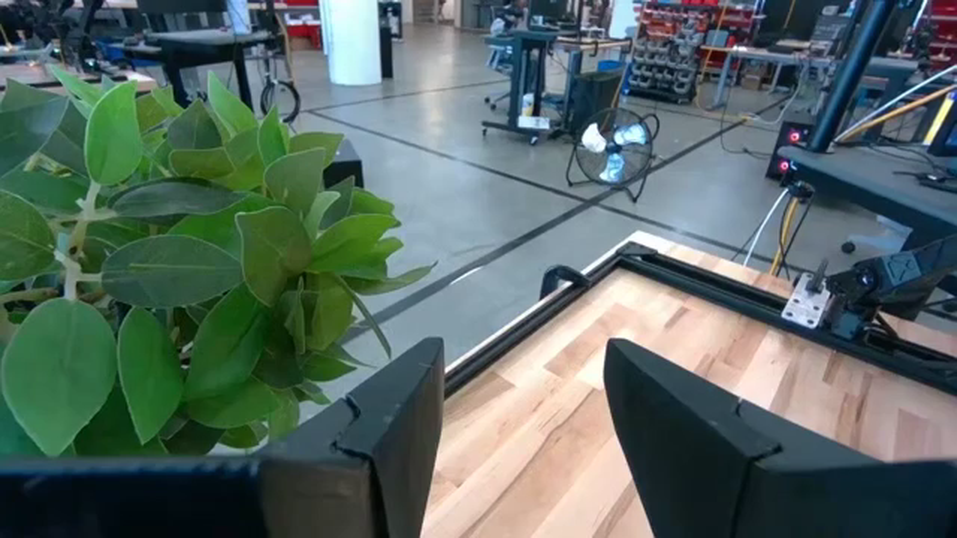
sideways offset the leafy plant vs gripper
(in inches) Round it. 4 in to the left
